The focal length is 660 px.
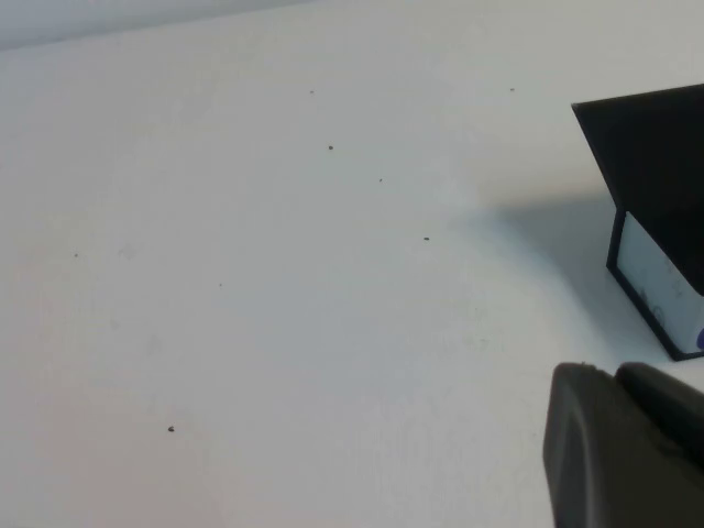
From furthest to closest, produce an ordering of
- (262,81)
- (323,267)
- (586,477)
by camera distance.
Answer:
(262,81), (323,267), (586,477)

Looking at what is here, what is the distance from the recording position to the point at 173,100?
619 millimetres

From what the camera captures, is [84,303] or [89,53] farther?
[89,53]

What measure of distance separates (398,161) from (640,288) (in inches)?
8.02

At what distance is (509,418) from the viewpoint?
0.976 ft

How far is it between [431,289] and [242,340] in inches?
4.25

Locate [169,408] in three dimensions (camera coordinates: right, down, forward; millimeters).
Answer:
(-88, 68, 332)

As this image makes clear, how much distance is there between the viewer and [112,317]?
392 mm

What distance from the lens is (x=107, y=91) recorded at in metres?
0.657

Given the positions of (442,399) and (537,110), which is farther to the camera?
(537,110)

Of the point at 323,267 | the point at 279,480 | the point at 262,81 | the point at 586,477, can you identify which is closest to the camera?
the point at 586,477

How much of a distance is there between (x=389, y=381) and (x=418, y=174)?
18.5 centimetres

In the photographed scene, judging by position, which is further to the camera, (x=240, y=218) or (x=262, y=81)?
(x=262, y=81)

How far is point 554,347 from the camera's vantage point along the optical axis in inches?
12.79

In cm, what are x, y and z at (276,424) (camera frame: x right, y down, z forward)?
(-3.4, 7.2, 31.4)

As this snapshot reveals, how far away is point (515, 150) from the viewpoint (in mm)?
465

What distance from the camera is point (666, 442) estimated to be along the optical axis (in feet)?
0.266

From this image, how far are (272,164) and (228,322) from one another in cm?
17.0

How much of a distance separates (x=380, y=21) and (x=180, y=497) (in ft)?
1.790

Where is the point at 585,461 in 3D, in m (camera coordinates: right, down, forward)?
(0.026, 0.020, 0.072)

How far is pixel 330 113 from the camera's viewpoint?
551mm

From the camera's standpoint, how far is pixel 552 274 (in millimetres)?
363

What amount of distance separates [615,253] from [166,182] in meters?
0.326
